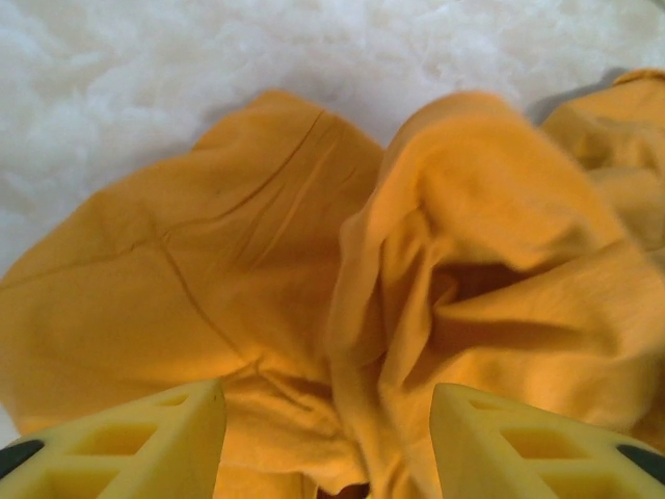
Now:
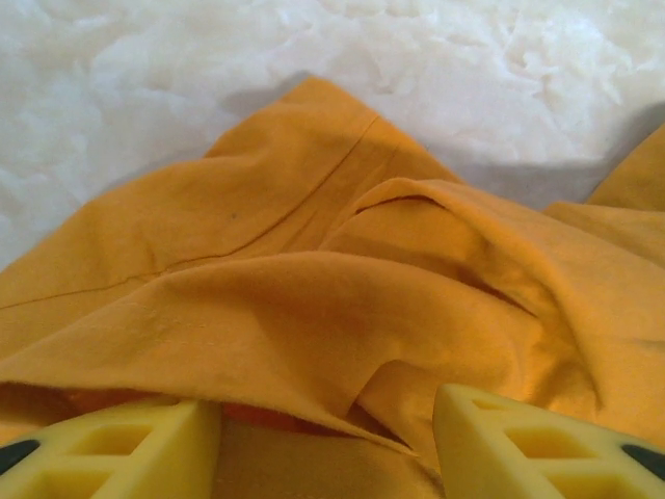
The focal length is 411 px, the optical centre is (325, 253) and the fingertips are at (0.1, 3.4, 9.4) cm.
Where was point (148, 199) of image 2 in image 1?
[143, 187]
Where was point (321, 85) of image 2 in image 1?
[277, 96]
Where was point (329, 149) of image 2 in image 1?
[289, 137]
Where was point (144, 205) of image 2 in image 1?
[141, 192]
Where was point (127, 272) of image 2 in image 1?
[132, 240]
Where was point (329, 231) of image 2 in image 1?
[297, 198]
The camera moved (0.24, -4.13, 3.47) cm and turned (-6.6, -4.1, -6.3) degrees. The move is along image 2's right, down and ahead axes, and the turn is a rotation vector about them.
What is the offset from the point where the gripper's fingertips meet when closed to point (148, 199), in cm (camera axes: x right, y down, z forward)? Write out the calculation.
In image 1: (143, 187)
Lens distortion: small
With the camera's turn undone = (143, 187) rotated by (6.6, 4.1, 6.3) degrees = (183, 122)
Disparity in y = 122 − 199 = -77 px
Pixels from centre = 122 − 253 = -131 px
Depth = (focal length × move down − pixels from centre × move ahead) ÷ disparity = (411 × (-4.13) − (-131) × 3.47) ÷ (-77) = (-1697.43 − (-454.57)) ÷ (-77) = -1242.86 ÷ (-77) = 16.1 cm
Right of the camera = (x − centre x) × depth ÷ focal length = (148 − 325) × 16.1 ÷ 411 = -6.9 cm
Down from the camera = (y − centre y) × depth ÷ focal length = (199 − 253) × 16.1 ÷ 411 = -2.1 cm
From the fingertips = (right, down, depth) − fingertips = (-6.9, -2.1, 16.1) − (0.1, 3.4, 9.4) = (-7.0, -5.5, 6.7) cm
Between the fingers? no
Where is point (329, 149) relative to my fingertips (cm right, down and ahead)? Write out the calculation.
In image 1: (289, 137)
Lens distortion: small
With the camera's turn undone = (289, 137) rotated by (6.6, 4.1, 6.3) degrees = (334, 83)
Disparity in y = 83 − 149 = -66 px
Pixels from centre = 83 − 253 = -170 px
Depth = (focal length × move down − pixels from centre × move ahead) ÷ disparity = (411 × (-4.13) − (-170) × 3.47) ÷ (-66) = (-1697.43 − (-589.9)) ÷ (-66) = -1107.53 ÷ (-66) = 16.8 cm
Right of the camera = (x − centre x) × depth ÷ focal length = (329 − 325) × 16.8 ÷ 411 = 0.2 cm
Down from the camera = (y − centre y) × depth ÷ focal length = (149 − 253) × 16.8 ÷ 411 = -4.3 cm
From the fingertips = (right, down, depth) − fingertips = (0.2, -4.3, 16.8) − (0.1, 3.4, 9.4) = (0.1, -7.7, 7.4) cm
Between the fingers? no
